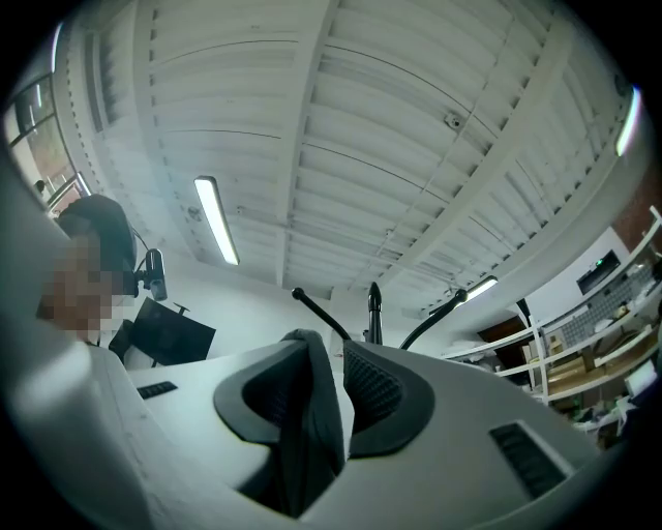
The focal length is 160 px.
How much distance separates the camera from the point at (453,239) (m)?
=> 1.507m
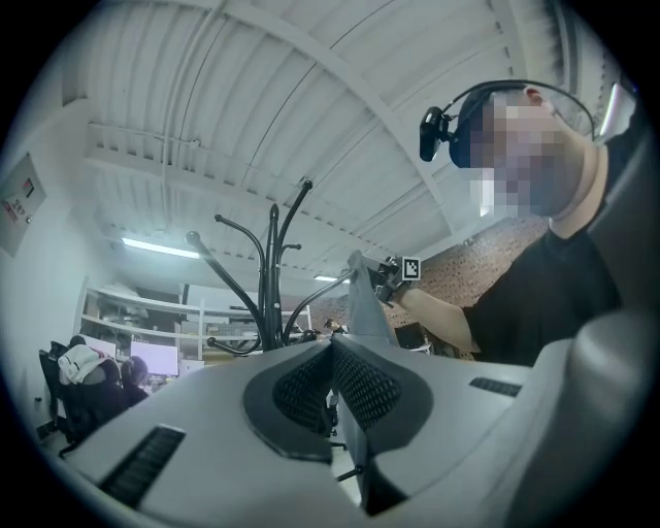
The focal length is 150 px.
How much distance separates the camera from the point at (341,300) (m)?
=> 4.761m
